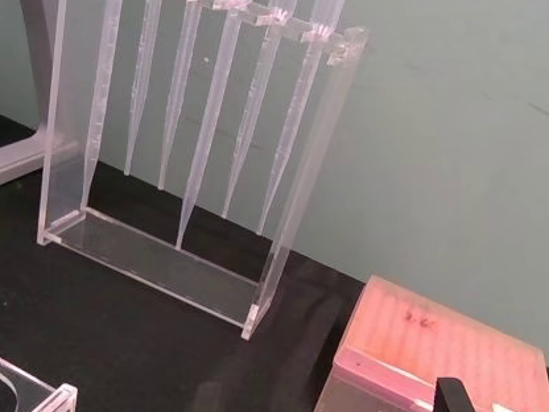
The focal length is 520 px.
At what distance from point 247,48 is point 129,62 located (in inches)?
7.33

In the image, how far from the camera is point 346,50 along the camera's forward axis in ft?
0.840

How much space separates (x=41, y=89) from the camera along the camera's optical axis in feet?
1.361

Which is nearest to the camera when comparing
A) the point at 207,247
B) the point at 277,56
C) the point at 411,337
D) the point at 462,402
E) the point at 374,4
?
the point at 462,402

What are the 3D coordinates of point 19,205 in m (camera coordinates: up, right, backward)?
(0.000, -0.183, -0.378)

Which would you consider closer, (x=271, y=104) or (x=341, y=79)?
(x=341, y=79)

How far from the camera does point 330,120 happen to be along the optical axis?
0.291 meters

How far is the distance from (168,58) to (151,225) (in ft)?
1.323

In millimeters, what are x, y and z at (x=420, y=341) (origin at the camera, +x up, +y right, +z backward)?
(-76, 82, -288)

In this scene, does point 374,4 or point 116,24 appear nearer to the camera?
point 116,24

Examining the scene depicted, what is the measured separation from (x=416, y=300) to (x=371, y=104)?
1.278 feet

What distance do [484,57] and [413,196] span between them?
19.3 cm

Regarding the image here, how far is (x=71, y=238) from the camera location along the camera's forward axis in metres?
0.348

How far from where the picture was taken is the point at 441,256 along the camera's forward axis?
71.8 cm

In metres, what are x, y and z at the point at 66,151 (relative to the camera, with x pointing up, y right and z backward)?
(0.033, -0.127, -0.323)

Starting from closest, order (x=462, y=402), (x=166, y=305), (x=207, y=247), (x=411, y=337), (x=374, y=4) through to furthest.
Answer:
1. (x=462, y=402)
2. (x=411, y=337)
3. (x=166, y=305)
4. (x=207, y=247)
5. (x=374, y=4)

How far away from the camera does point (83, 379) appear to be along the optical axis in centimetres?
26.2

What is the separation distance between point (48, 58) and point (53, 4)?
42mm

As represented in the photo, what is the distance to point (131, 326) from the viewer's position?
30.3cm

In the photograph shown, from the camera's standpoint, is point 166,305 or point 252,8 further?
point 166,305

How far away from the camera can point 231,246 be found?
40.9 centimetres

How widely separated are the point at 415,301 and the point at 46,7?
1.042ft

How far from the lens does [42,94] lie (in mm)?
418
